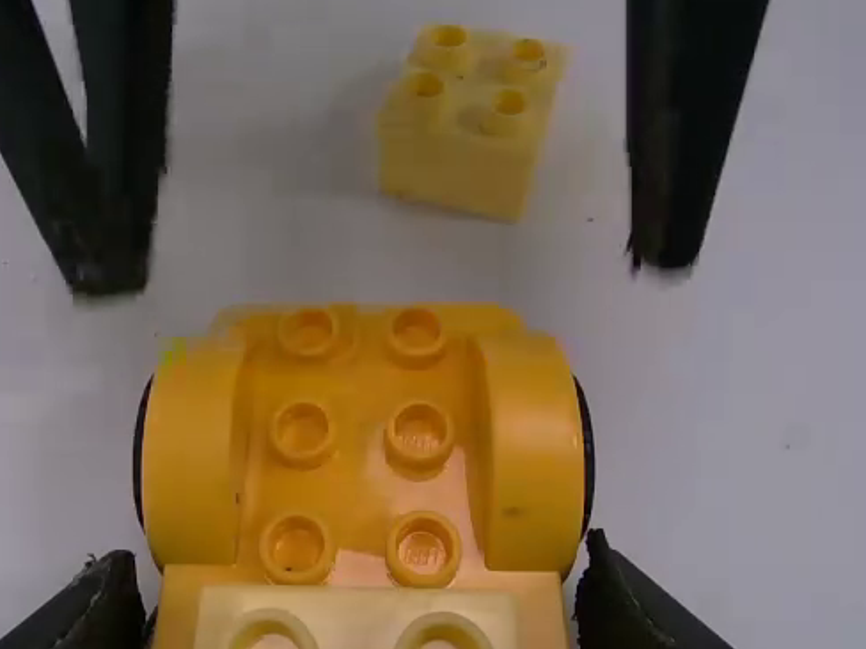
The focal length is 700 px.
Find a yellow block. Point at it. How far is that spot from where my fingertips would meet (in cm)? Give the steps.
Where the fingertips would meet: at (347, 594), depth ~ 9.5 cm
Yellow block: at (464, 116), depth ~ 13.5 cm
Forward = object depth - fingertip depth = 13.5 - 9.5 = 4.0 cm
Right of the fingertips ~ 2.3 cm
Down from the fingertips ~ -7.9 cm
Total distance = sqrt(forward**2 + right**2 + down**2) = sqrt(4.0**2 + 2.3**2 + (-7.9)**2) = 9.1 cm
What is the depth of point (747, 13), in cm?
6.3
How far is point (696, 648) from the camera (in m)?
0.069
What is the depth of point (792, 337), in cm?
12.9
